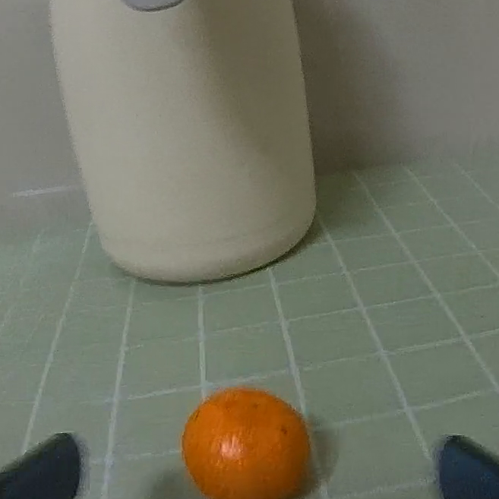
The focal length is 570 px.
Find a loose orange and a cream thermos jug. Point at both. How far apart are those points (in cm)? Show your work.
Loose orange: pixel (246, 448), depth ~ 15.7 cm
Cream thermos jug: pixel (185, 68), depth ~ 23.1 cm
Offset in the image plane ~ 14.4 cm
Depth offset = 23.1 - 15.7 = 7.4 cm
Distance = sqrt(offset in the image plane**2 + depth offset**2) = sqrt(14.4**2 + 7.4**2) = 16.2 cm
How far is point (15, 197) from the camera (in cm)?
41.6
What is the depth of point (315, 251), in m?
0.31
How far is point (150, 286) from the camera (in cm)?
30.0
